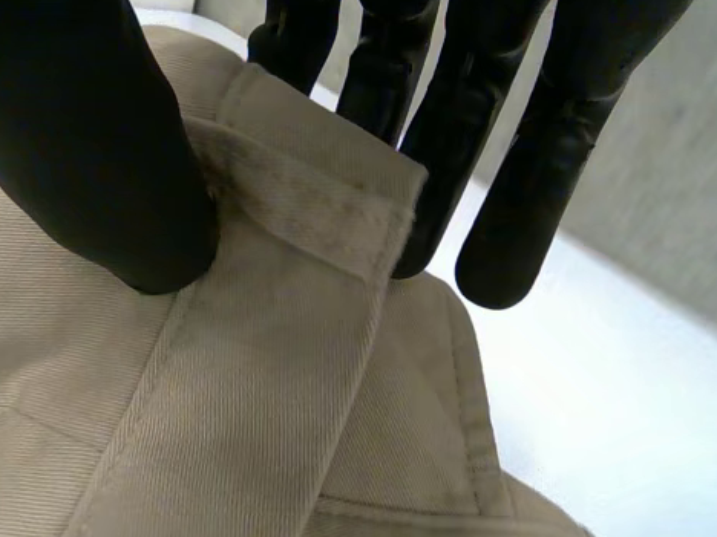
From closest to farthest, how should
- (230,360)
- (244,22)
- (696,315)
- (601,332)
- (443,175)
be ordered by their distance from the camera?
(230,360) < (443,175) < (601,332) < (696,315) < (244,22)

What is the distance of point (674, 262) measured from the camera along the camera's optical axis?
59.1 centimetres

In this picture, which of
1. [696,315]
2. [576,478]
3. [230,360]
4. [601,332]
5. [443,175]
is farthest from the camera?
[696,315]

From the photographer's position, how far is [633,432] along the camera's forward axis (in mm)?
385

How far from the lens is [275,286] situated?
10.7 centimetres

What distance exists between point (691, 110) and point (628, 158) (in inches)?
2.50

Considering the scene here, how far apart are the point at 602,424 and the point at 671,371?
5.13 inches

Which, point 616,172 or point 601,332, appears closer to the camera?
point 601,332

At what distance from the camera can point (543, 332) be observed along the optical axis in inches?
17.77

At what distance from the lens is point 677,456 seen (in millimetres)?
381

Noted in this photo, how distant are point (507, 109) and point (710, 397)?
34.3cm

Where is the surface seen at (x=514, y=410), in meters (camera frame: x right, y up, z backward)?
(0.091, -0.084, -0.360)

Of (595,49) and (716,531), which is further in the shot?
(716,531)

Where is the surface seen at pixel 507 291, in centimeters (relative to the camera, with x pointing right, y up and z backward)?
(3.1, -0.5, -13.0)

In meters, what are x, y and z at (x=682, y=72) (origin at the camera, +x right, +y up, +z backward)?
(0.282, 0.171, -0.555)

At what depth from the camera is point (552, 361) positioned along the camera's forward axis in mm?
420

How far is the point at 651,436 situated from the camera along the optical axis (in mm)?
390

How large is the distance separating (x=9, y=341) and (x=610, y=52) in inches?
4.70

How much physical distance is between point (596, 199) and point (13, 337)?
0.603 meters

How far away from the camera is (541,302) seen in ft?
1.616

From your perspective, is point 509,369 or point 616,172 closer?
point 509,369

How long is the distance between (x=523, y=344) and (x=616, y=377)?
0.073 metres

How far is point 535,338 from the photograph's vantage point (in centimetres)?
43.8
